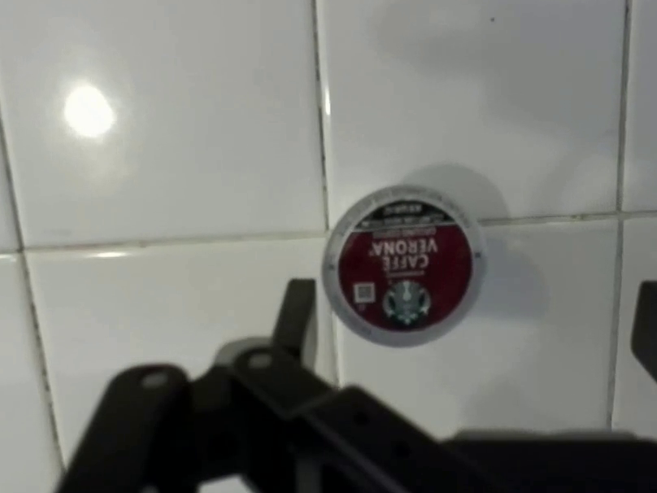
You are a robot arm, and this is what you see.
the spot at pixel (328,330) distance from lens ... 23.7 cm.
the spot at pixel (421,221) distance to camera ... 18.2 cm.
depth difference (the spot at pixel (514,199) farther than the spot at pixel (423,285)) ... 3.8 cm.
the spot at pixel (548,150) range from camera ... 22.0 cm.
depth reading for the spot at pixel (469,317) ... 23.6 cm.
